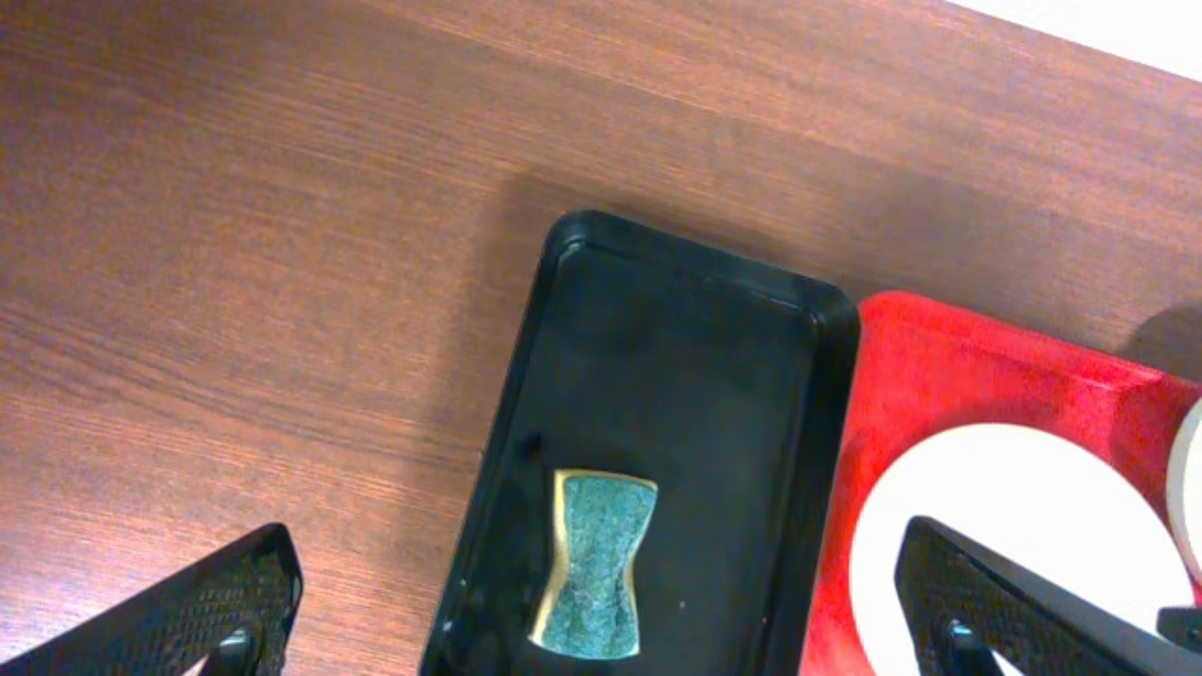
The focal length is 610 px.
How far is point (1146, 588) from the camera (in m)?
0.381
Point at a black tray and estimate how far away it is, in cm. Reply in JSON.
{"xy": [678, 385], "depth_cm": 36.7}
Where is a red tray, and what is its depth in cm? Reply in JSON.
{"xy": [953, 368], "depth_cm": 39.6}
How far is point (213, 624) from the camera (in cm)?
7.5
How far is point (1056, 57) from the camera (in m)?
0.460
